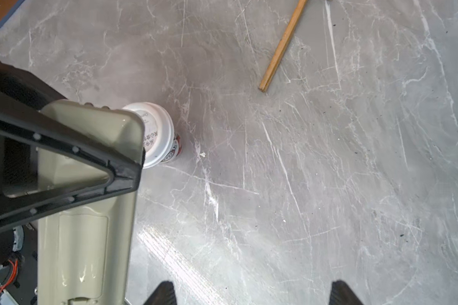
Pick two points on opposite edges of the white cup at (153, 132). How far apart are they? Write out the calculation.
Physical size ≈ 6.7 cm
Endpoints: (142, 102), (164, 161)
Size in pixels = √((164 − 142)² + (161 − 102)²) = 63 px
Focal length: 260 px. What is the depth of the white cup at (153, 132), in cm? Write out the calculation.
Distance from the camera = focal length × physical size ÷ size in pixels = 260 × 6.7 ÷ 63 = 27.7 cm
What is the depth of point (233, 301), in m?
0.320
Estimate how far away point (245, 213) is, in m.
0.337
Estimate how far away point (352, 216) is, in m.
0.324
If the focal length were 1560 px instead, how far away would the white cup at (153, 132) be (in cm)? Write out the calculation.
Distance from the camera = focal length × physical size ÷ size in pixels = 1560 × 6.7 ÷ 63 = 165.9 cm
